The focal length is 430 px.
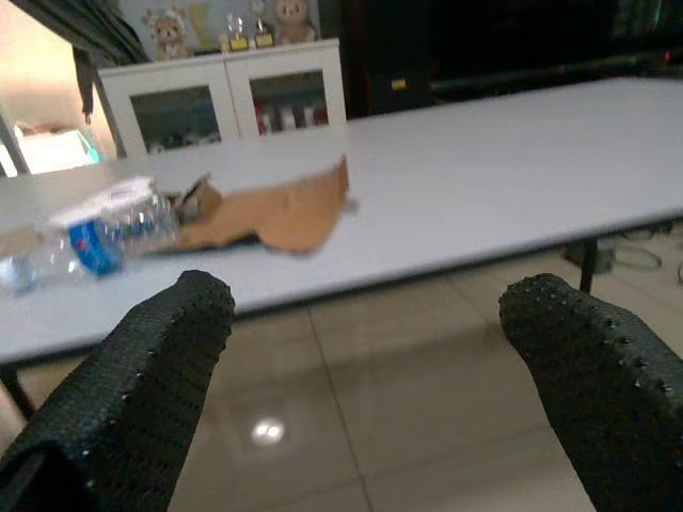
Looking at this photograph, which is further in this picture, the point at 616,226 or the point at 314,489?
the point at 314,489

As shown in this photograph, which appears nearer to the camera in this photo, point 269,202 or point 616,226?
point 616,226

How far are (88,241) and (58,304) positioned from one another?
0.051 metres

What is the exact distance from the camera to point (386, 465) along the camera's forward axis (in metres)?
0.904

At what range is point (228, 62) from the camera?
3.929 ft

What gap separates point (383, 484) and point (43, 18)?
1553 mm

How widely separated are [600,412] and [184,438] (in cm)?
7.1

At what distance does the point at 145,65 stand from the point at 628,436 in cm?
133.7

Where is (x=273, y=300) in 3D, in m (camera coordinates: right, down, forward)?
(-0.045, 0.036, 0.301)

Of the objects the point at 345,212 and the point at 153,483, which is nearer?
the point at 153,483

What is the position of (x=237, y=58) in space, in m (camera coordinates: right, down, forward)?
(-0.282, -0.532, 1.198)

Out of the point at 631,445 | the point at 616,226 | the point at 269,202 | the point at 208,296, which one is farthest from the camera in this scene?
the point at 269,202

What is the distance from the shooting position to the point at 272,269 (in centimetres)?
34.1

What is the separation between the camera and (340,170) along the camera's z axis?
453 mm

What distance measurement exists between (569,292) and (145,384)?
0.079m

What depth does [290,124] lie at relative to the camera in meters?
1.331

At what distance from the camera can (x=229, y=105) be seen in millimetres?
1244

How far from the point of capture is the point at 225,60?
119.4cm

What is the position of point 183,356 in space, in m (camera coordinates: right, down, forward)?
(-0.027, 0.019, 0.075)

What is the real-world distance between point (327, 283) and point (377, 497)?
71.8 cm

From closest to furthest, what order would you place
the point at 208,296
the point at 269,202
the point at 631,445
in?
the point at 631,445
the point at 208,296
the point at 269,202

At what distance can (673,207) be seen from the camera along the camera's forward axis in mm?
346

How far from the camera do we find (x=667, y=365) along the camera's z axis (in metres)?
0.064
